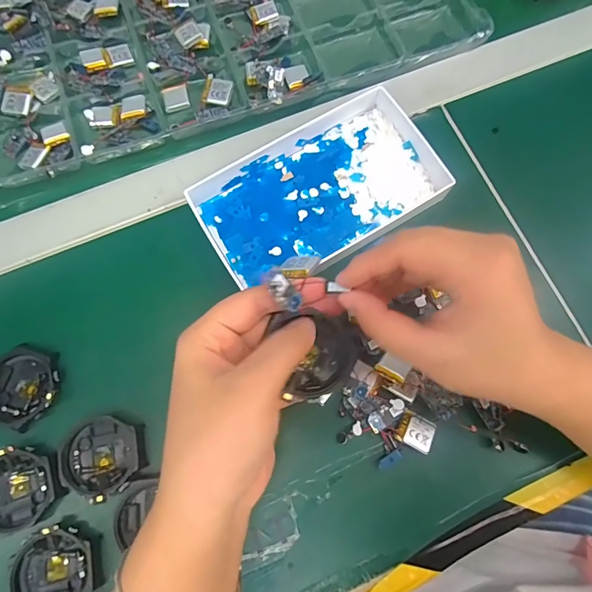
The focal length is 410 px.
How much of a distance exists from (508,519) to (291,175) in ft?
0.928

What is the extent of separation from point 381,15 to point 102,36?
0.246 metres

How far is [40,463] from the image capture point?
0.858 feet

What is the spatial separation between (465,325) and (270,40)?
30.6cm

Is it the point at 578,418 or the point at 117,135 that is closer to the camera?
the point at 578,418

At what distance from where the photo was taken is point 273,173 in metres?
0.319

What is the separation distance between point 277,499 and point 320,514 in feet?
0.097

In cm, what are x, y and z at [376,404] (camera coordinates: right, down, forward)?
(5.4, 7.3, 27.2)

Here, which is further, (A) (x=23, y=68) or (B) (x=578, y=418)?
(A) (x=23, y=68)

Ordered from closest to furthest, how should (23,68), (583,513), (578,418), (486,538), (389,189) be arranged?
(578,418) → (486,538) → (389,189) → (23,68) → (583,513)

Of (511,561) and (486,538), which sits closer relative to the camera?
(486,538)

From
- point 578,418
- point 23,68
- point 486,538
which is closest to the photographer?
point 578,418

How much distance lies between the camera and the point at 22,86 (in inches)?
13.34

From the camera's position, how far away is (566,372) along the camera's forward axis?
0.210 m

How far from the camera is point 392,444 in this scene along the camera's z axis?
26.8 centimetres

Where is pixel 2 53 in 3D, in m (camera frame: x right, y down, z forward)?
(-0.247, -0.204, 0.342)

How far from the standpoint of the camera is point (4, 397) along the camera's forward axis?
0.908ft

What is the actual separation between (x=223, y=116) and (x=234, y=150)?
0.030 meters

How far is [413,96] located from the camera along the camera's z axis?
1.141ft

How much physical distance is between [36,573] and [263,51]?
1.371 feet

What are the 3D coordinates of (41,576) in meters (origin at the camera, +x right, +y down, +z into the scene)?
(-0.158, 0.175, 0.252)

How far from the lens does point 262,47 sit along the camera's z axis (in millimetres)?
353

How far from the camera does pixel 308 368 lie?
0.228 meters
